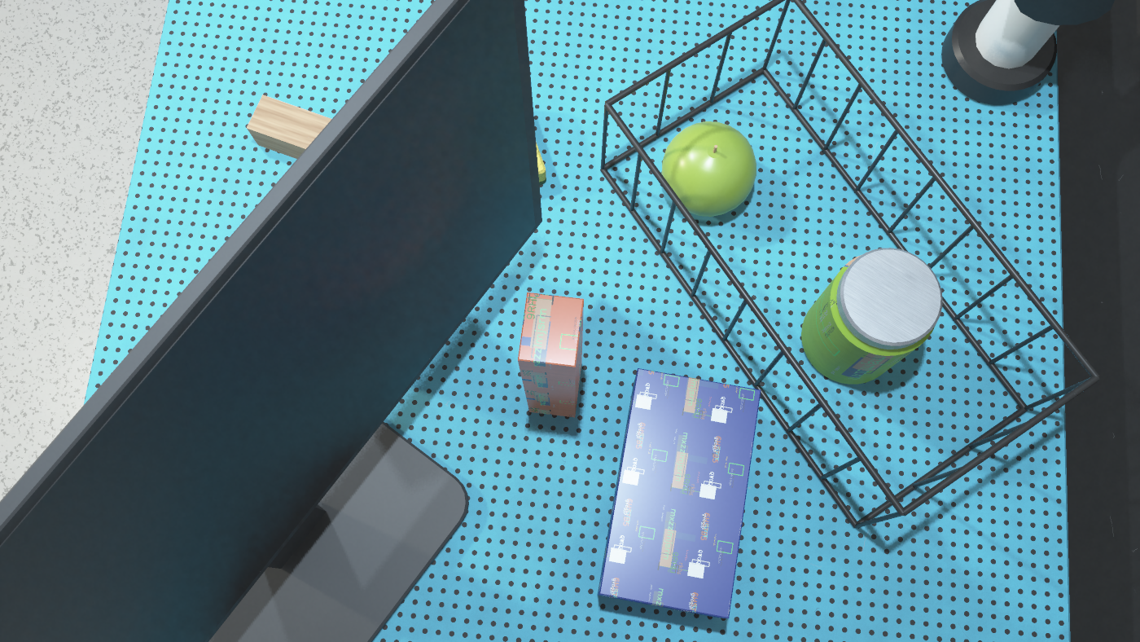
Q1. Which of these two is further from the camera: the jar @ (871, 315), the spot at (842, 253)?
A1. The spot at (842, 253).

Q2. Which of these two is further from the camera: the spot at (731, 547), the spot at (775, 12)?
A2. The spot at (775, 12).

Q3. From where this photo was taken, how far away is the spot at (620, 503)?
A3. Around 80.1 centimetres.

